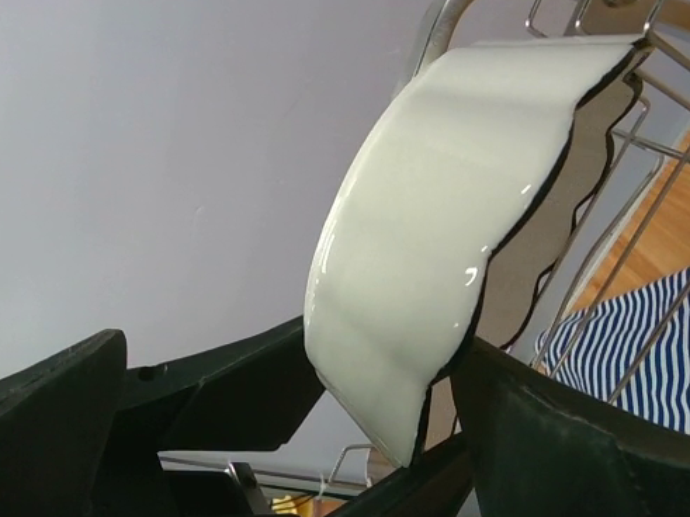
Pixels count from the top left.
- How far do you reckon the large white bowl at (440, 221) is from point (21, 155)? (in cm)
- 59.1 cm
- Please determine whether point (436, 489) is closer to the camera than point (212, 160).
- Yes
- Would you say the large white bowl at (440, 221) is behind point (58, 101), depth-wise, from the camera's view?
- No
- Depth reading at point (659, 451)? (in cm)
- 7.1 cm
